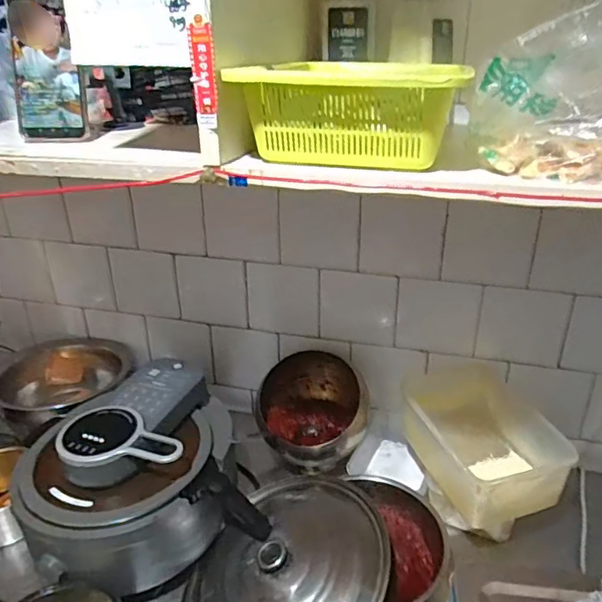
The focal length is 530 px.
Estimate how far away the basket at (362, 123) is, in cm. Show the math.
Opposite edges: (219, 76), (469, 85)
Physical span ≈ 28.9 cm
Apparent span = √((469 - 219)² + (85 - 76)²) = 250 px
Distance = focal length × physical span / apparent span = 530 × 28.9 / 250 = 61.3 cm
